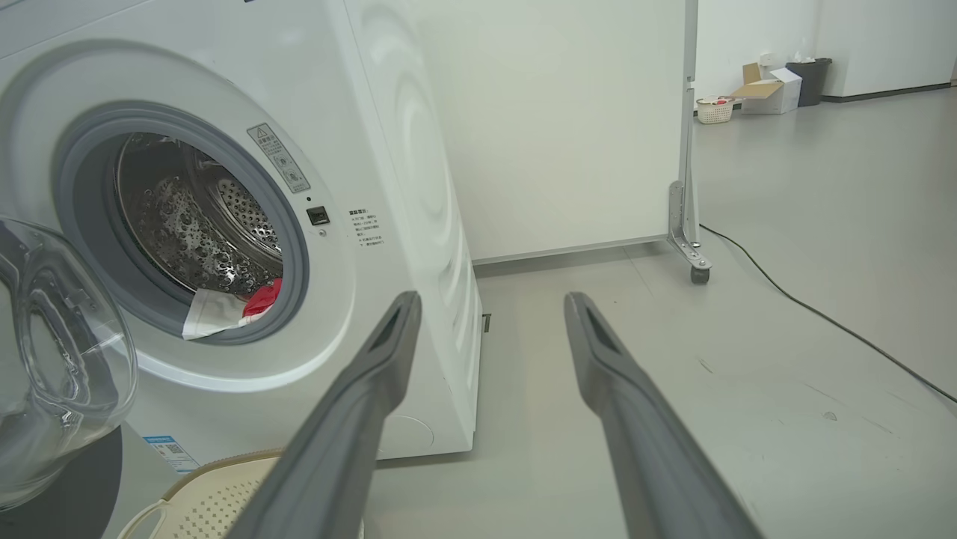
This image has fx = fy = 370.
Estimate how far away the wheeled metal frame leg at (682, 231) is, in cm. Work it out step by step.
Actual span ≈ 25.4 cm
Edges: (669, 193), (700, 283)
Span in pixels = √((700 - 669)² + (283 - 193)²) = 95 px
Distance from the camera = focal length · actual span / span in pixels = 370 · 25.4 / 95 = 98.9 cm
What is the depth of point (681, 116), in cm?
83.2
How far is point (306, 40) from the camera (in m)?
0.324
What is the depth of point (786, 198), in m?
1.275
